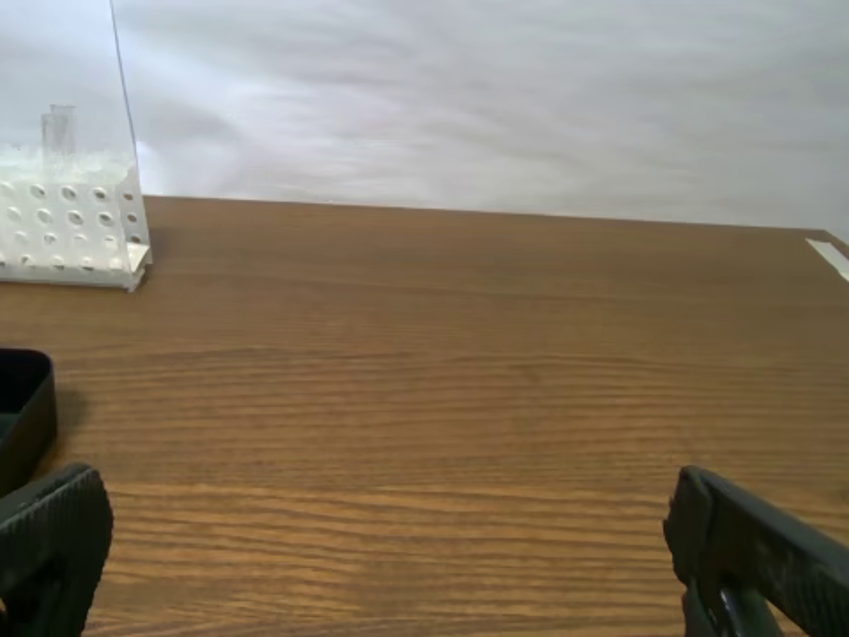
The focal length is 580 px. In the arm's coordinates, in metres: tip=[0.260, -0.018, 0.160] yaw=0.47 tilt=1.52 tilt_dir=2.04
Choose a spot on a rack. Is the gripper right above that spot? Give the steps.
Rack: at (6, 216)
Spot straight below the gripper: below the picture
Error right in the picture ≈ -0.281 m
Error up in the picture ≈ 0.329 m
Picture right, in the arm's axes = (cos(yaw), sin(yaw)) = (cos(0.47), sin(0.47)) = (0.892, 0.453)
Picture up, in the arm's axes = (-sin(yaw), cos(yaw)) = (-0.453, 0.892)
Move = error right · picture right + error up · picture up = -0.281 · (0.892, 0.453) + 0.329 · (-0.453, 0.892) = (-0.400, 0.166) m
New position = tip + move = (0.260, -0.018) + (-0.400, 0.166) = (-0.140, 0.148) m
Length of the move = √((-0.400)² + 0.166²) = 0.433 m
Lined up (within 0.02 m)? 0.433 ≥ 0.02, so no
